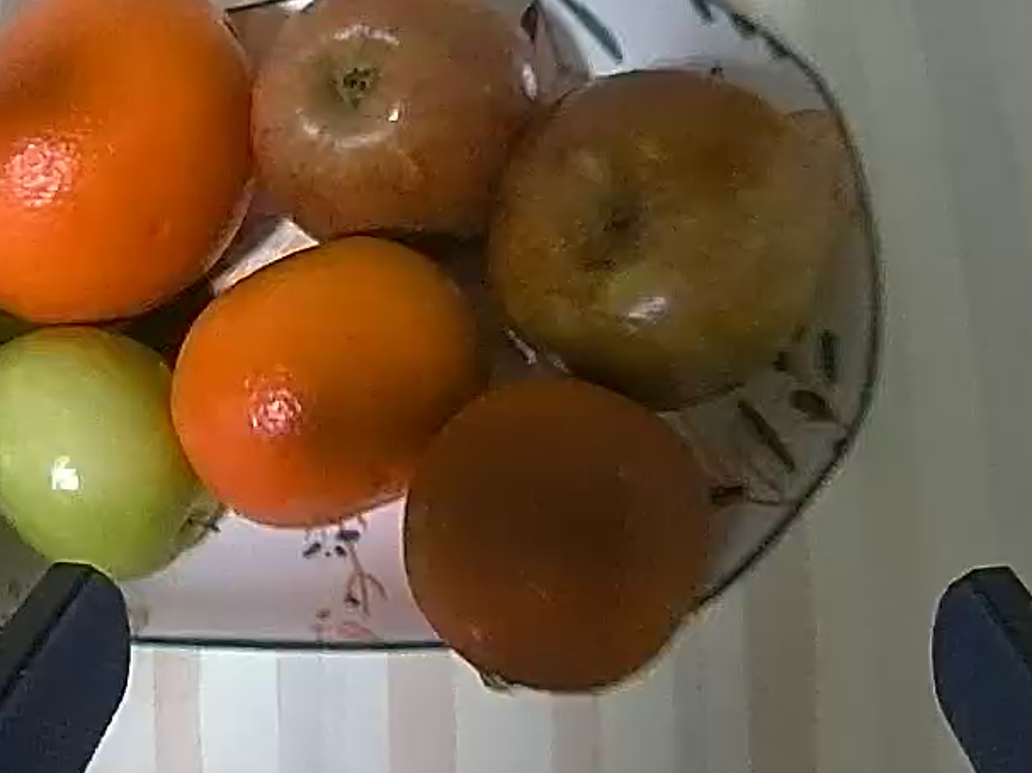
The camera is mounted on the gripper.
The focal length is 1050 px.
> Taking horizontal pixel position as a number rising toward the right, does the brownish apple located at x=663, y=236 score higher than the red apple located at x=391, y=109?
yes
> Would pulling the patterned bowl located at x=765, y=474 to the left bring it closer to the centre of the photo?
yes
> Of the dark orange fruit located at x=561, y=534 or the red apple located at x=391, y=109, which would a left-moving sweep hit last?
the red apple
